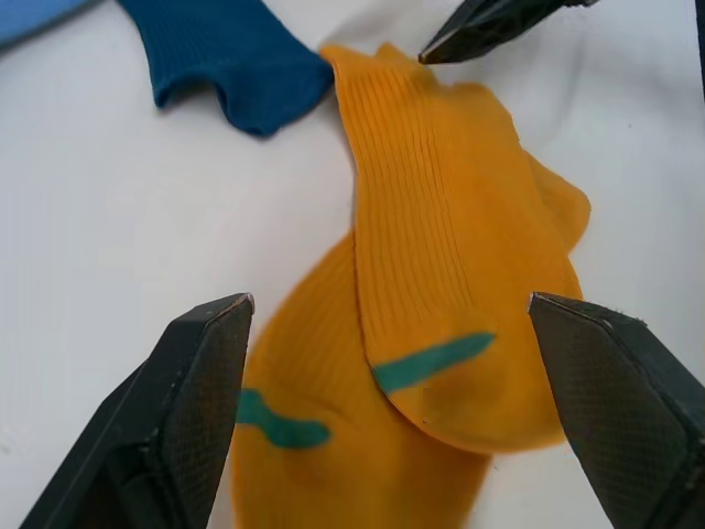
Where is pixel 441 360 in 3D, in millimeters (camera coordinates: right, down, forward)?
(29, 32, 141)

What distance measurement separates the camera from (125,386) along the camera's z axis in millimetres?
64

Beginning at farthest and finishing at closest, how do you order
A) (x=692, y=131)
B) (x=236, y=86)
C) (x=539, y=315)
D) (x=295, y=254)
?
(x=692, y=131), (x=236, y=86), (x=295, y=254), (x=539, y=315)

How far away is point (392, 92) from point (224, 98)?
78 mm

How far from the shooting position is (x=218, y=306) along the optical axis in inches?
3.51

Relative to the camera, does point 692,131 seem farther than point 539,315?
Yes

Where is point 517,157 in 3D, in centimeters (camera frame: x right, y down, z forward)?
(7.9, -5.0, 20.6)

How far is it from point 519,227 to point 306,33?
0.590 ft

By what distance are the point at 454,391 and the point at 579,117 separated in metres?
0.211

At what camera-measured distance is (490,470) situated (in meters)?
0.130

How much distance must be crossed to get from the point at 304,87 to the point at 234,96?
1.46 inches

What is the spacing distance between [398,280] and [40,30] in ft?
0.743

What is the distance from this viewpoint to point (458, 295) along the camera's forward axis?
0.156 metres

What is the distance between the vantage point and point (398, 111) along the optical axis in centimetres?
20.3

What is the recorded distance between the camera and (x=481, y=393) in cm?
13.9

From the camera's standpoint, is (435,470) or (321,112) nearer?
(435,470)

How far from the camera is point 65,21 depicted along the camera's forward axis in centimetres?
23.0

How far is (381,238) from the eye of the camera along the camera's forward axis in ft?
0.543

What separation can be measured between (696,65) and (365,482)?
1.363ft

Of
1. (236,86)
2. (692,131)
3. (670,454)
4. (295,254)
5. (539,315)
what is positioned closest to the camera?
(670,454)

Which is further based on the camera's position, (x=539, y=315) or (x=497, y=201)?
(x=497, y=201)

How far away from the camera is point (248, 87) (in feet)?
0.684

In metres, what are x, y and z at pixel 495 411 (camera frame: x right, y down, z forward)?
(0.046, 0.048, 0.138)
